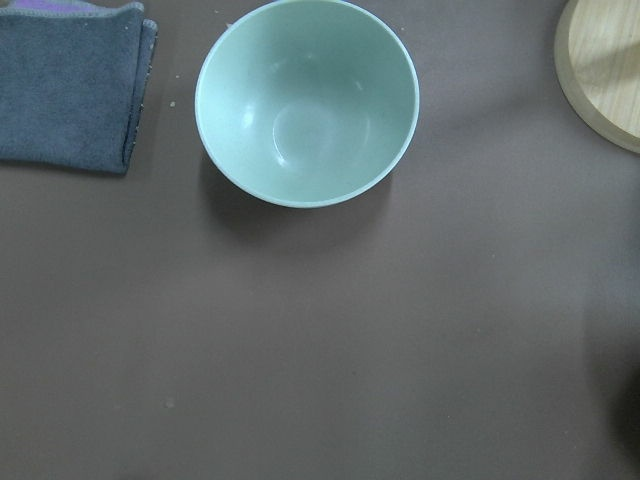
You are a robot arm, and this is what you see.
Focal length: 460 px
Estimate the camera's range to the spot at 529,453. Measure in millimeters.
295 millimetres.

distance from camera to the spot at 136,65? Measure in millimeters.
336 millimetres.

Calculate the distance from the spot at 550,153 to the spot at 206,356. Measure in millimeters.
It comes to 276 millimetres.

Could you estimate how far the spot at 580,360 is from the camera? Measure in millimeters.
The spot at 580,360 sits about 302 millimetres away.

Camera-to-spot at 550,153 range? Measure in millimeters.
Roughly 324 millimetres.

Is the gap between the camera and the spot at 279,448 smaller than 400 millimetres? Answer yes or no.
Yes.

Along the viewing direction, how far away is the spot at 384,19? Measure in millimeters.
The camera is 345 millimetres from the spot at 384,19.

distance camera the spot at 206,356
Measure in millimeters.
About 312 millimetres from the camera.

